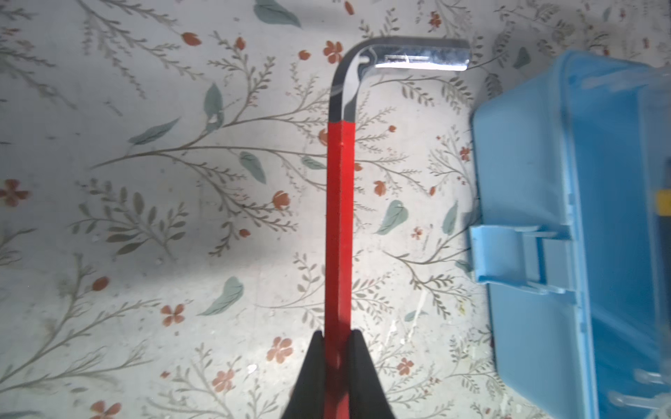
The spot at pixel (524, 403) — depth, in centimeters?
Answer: Roughly 24.3 cm
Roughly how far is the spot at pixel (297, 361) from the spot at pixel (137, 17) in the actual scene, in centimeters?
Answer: Roughly 22.0 cm
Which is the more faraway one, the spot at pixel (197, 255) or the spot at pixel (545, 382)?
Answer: The spot at pixel (545, 382)
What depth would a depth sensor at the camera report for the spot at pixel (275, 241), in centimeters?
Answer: Roughly 15.8 cm
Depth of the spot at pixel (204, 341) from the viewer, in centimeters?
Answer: Roughly 14.2 cm
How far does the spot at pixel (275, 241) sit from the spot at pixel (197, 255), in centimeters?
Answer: Roughly 4.7 cm
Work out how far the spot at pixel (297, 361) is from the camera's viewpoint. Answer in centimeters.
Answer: Roughly 16.2 cm
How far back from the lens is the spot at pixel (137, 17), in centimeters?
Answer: Roughly 13.3 cm
